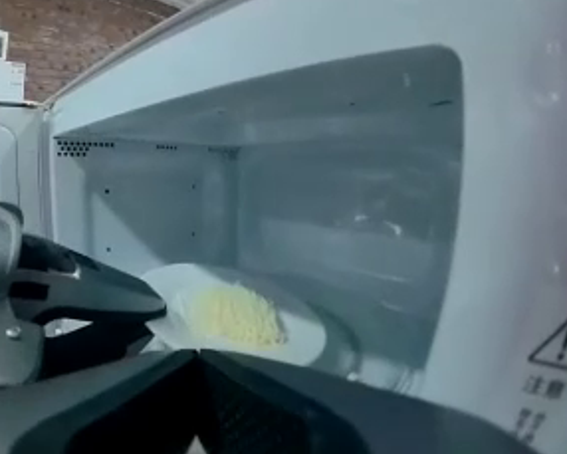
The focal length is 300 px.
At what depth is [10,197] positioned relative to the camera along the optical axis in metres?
0.170

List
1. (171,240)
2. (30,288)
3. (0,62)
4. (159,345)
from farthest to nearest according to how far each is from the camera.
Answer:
1. (0,62)
2. (171,240)
3. (159,345)
4. (30,288)

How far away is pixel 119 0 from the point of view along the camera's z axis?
1.701 metres

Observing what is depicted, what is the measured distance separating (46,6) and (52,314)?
2387mm

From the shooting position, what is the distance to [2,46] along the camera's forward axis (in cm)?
88.2

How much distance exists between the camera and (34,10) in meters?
1.205

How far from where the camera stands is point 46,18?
129.0 centimetres

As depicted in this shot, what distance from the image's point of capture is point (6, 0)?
1.034 metres

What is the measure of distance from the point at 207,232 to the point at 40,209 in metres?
0.209

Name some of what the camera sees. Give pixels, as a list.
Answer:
- plate (236, 316)

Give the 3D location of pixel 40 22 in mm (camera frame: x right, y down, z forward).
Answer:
(-1520, -1371, 1264)

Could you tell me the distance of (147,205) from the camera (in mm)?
288

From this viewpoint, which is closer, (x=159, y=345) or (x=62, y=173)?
(x=159, y=345)

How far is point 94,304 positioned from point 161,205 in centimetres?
19.6

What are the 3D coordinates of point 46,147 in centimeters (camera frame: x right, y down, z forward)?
(-18.8, -6.4, 18.5)

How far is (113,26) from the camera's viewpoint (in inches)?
67.41

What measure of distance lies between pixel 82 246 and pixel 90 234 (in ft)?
0.045
